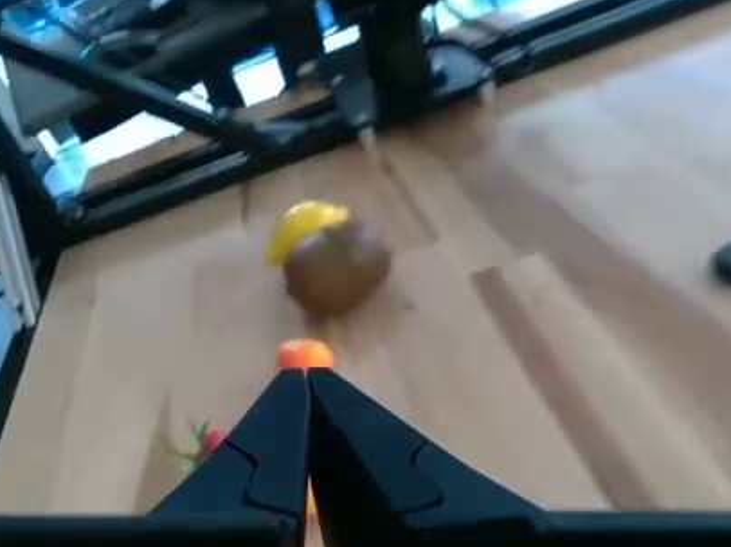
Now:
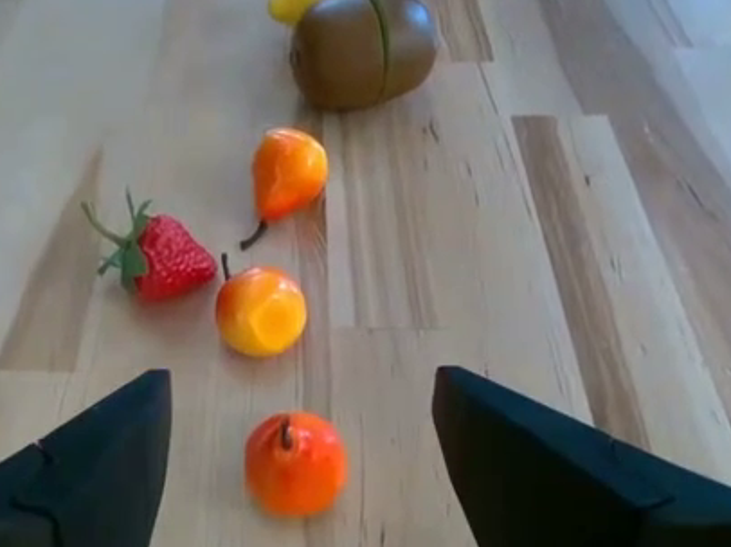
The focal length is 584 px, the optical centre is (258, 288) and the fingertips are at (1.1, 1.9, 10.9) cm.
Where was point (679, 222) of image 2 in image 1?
[621, 312]
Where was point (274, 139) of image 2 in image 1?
[288, 345]
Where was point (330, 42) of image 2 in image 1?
[310, 269]
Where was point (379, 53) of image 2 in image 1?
[347, 266]
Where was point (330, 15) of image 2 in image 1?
[305, 251]
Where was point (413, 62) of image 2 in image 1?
[376, 263]
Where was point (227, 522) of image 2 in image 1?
out of view
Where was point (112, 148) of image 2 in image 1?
[176, 389]
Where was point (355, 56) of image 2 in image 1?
[331, 273]
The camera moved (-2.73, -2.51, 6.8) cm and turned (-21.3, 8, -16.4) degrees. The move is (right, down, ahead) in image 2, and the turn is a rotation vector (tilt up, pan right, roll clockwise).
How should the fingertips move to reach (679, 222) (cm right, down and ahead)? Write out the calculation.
Match in image 1: (621, 312)
Lens distortion: small
With the camera's turn undone = (621, 312) rotated by (21.3, -8, 16.4) degrees = (533, 185)
Disparity in x = 533 - 679 = -146 px
Pixels from centre = 533 - 258 = 275 px
Depth = (focal length · move right - pixels from centre · move ahead) / disparity = (584 · (-2.73) - 275 · 6.8) / (-146) = (-1594.32 - 1870) / (-146) = -3464.32 / (-146) = 23.7 cm
Right of the camera ≈ 17.3 cm
Down from the camera ≈ -2.7 cm
From the fingertips = (right, down, depth) - fingertips = (17.3, -2.7, 23.7) - (1.1, 1.9, 10.9) = (16.2, -4.6, 12.8) cm
Would closing now pinch that exact spot? no
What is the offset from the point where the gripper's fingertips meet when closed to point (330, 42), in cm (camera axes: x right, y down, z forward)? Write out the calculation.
Match in image 1: (310, 269)
Lens distortion: small
With the camera's turn undone = (310, 269) rotated by (21.3, -8, 16.4) degrees = (266, 47)
Disparity in x = 266 - 330 = -64 px
Pixels from centre = 266 - 258 = 8 px
Depth = (focal length · move right - pixels from centre · move ahead) / disparity = (584 · (-2.73) - 8 · 6.8) / (-64) = (-1594.32 - 54.4) / (-64) = -1648.72 / (-64) = 25.8 cm
Right of the camera = (x - centre x) · depth / focal length = (330 - 258) · 25.8 / 584 = 3.2 cm
Down from the camera = (y - centre y) · depth / focal length = (42 - 288) · 25.8 / 584 = -10.9 cm
From the fingertips = (right, down, depth) - fingertips = (3.2, -10.9, 25.8) - (1.1, 1.9, 10.9) = (2.1, -12.8, 14.9) cm
Would closing now pinch that exact spot? no
